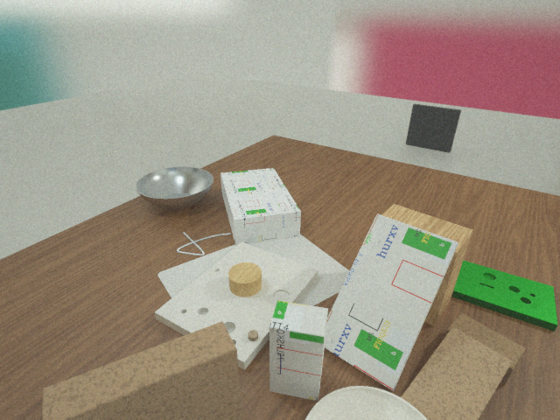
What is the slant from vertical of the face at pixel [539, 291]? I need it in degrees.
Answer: About 89°.
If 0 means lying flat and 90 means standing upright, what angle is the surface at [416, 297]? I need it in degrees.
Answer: About 45°.
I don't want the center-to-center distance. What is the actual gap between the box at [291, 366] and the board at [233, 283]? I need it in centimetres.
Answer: About 3.0 cm.
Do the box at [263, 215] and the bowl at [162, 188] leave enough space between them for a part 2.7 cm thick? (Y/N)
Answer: N.
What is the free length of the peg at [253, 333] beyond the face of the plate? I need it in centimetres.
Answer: About 0.7 cm.
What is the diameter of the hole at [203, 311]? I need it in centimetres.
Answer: About 1.6 cm.
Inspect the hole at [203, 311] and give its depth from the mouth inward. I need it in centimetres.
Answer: About 0.8 cm.
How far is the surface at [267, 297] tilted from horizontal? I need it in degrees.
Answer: About 0°.
